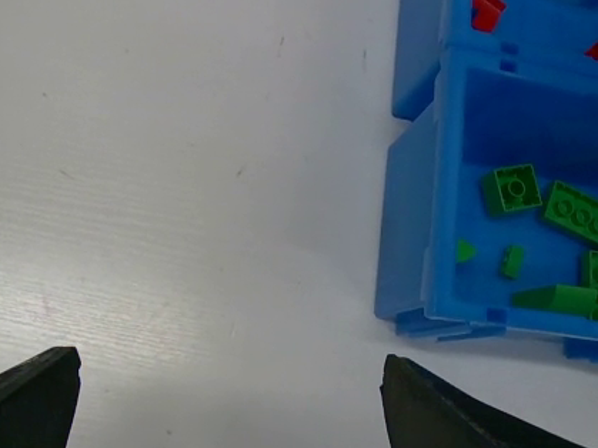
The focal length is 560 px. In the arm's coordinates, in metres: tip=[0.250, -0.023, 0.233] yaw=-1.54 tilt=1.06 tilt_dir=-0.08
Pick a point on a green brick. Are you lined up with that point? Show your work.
Green brick: at (571, 300)
Where the gripper would land if it went straight down: (177, 384)
Offset right in the picture: about 0.254 m
Offset up in the picture: about 0.055 m
Picture right, in the arm's axes = (cos(yaw), sin(yaw)) = (cos(-1.54), sin(-1.54)) = (0.031, -1.000)
Picture up, in the arm's axes = (-sin(yaw), cos(yaw)) = (1.000, 0.031)
Move = offset right * picture right + offset up * picture up = 0.254 * (0.031, -1.000) + 0.055 * (1.000, 0.031) = (0.063, -0.252) m
New position = tip + move = (0.250, -0.023) + (0.063, -0.252) = (0.313, -0.275) m
Length of the move = sqrt(0.063^2 + (-0.252)^2) = 0.260 m
Lined up (within 0.02 m)? 0.260 >= 0.02, so no
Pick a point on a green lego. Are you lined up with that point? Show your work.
Green lego: at (571, 210)
Where the gripper would land if it went straight down: (177, 384)
Offset right in the picture: about 0.287 m
Offset up in the picture: about 0.130 m
Picture right, in the arm's axes = (cos(yaw), sin(yaw)) = (cos(-1.54), sin(-1.54)) = (0.031, -1.000)
Picture up, in the arm's axes = (-sin(yaw), cos(yaw)) = (1.000, 0.031)
Move = offset right * picture right + offset up * picture up = 0.287 * (0.031, -1.000) + 0.130 * (1.000, 0.031) = (0.139, -0.283) m
New position = tip + move = (0.250, -0.023) + (0.139, -0.283) = (0.389, -0.306) m
Length of the move = sqrt(0.139^2 + (-0.283)^2) = 0.315 m
Lined up (within 0.02 m)? 0.315 >= 0.02, so no
